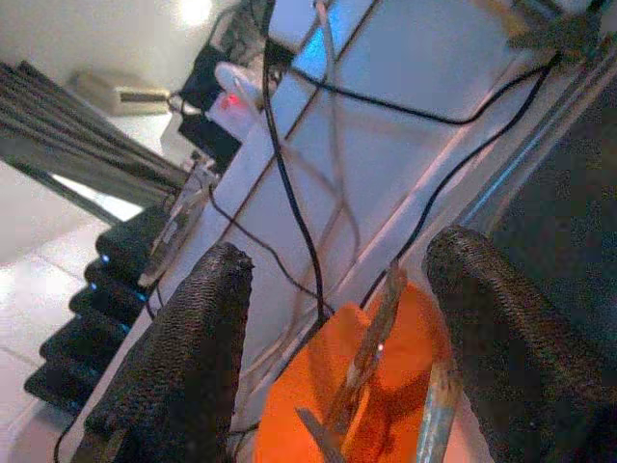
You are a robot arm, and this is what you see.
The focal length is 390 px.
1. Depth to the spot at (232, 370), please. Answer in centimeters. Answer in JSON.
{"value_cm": 8.3}
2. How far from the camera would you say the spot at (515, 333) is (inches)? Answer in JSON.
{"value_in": 2.6}
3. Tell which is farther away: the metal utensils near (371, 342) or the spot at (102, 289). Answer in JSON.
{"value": "spot at (102, 289)"}
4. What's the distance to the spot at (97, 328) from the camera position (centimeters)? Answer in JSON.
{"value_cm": 66.0}
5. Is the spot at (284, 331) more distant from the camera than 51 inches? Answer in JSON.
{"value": false}
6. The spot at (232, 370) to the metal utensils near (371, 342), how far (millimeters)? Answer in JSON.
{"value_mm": 211}
